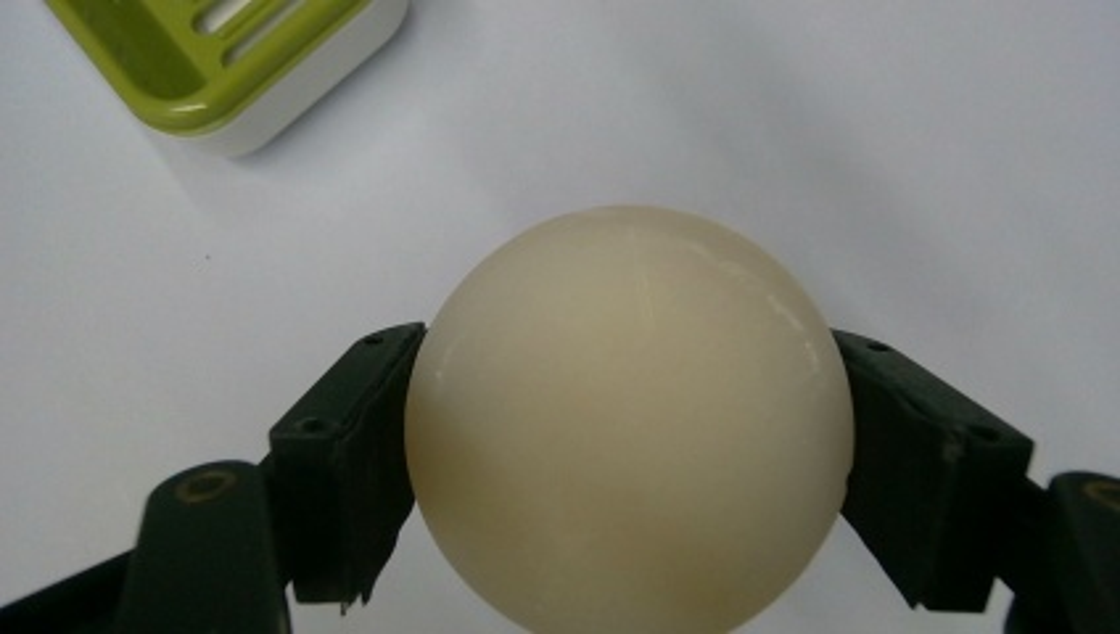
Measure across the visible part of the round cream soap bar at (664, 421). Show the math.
Actual size ~ 6.3 cm
Edge pixels: (408, 421), (851, 421)
Apparent size = 851 - 408 = 443 px
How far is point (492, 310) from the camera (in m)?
0.08
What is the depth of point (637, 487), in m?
0.07
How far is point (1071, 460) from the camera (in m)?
0.17
